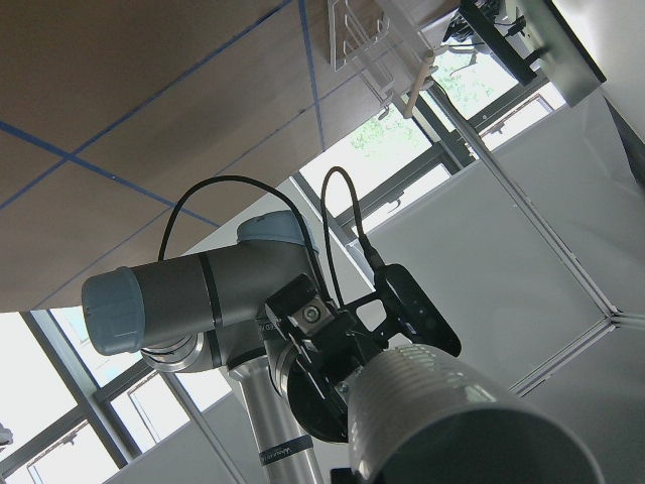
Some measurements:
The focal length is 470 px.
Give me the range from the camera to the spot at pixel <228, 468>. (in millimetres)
1401 millimetres
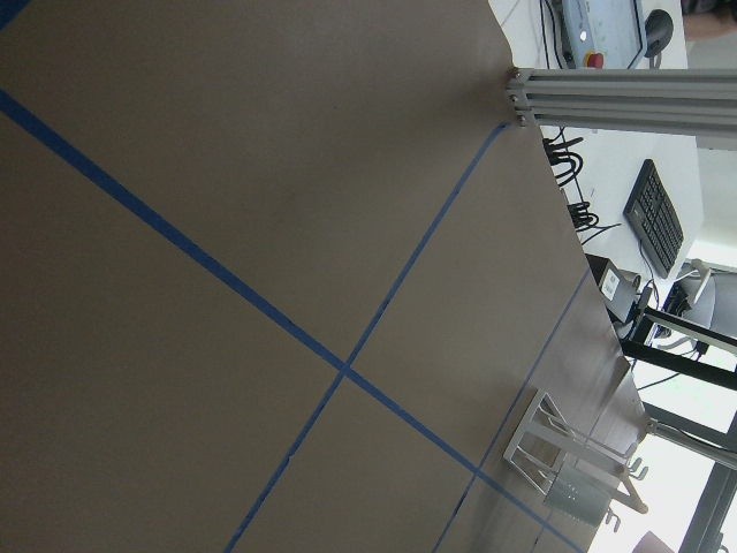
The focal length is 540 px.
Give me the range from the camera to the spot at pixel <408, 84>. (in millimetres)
519 millimetres
